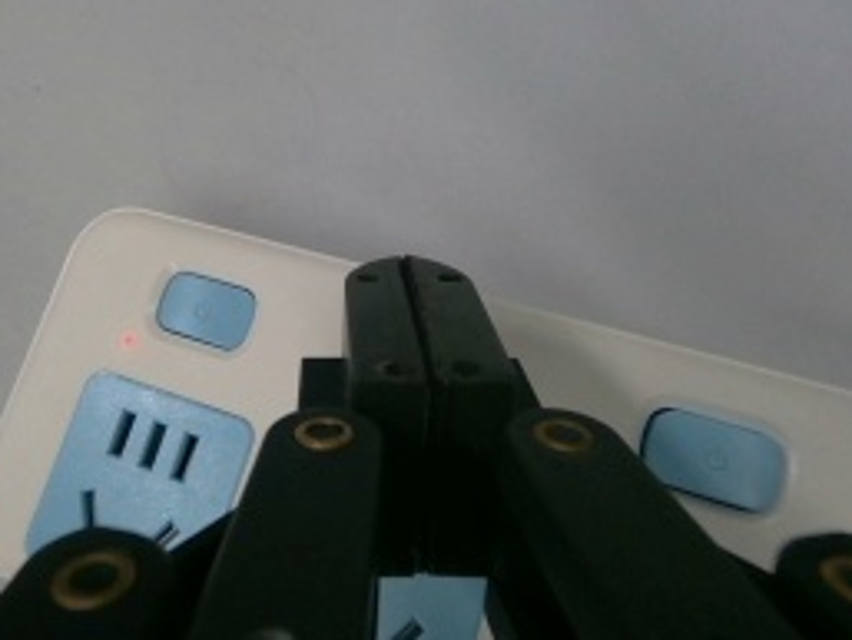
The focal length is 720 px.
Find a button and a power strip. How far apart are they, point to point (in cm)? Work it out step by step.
Button: at (717, 459), depth ≈ 10.3 cm
Power strip: at (193, 306), depth ≈ 13.0 cm
Offset in the image plane ≈ 8.3 cm
Depth offset = 13.0 - 10.3 = 2.7 cm
Total distance = √(offset in the image plane² + depth offset²) = √(8.3² + 2.7²) = 8.7 cm
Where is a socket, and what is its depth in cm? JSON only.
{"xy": [154, 449], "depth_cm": 12.3}
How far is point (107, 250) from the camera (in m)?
0.14
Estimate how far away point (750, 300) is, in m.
0.13
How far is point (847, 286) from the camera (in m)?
0.13
